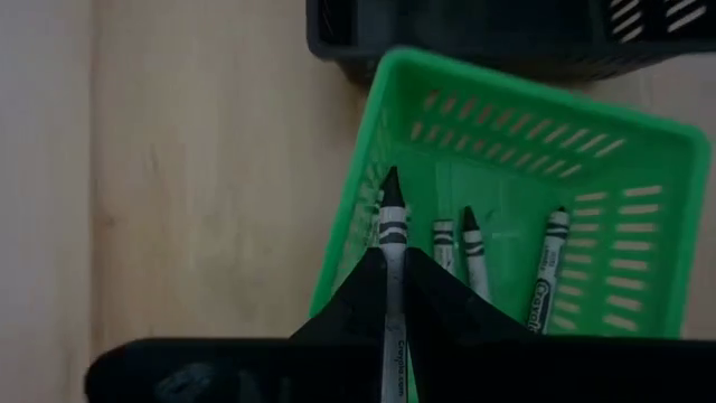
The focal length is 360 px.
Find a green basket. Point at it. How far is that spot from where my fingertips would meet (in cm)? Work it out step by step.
Where the fingertips would meet: pixel (394, 268), depth ≈ 11.0 cm
Green basket: pixel (503, 146), depth ≈ 15.4 cm
Forward = object depth - fingertip depth = 15.4 - 11.0 = 4.4 cm
Right of the fingertips ≈ 5.1 cm
Down from the fingertips ≈ -4.4 cm
Straight-line distance = √(forward² + right² + down²) = √(4.4² + 5.1² + (-4.4)²) = 8.0 cm
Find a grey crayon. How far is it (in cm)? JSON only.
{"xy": [394, 227], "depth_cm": 10.3}
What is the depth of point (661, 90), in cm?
17.9
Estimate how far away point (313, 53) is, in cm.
12.2
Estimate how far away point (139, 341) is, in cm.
3.4
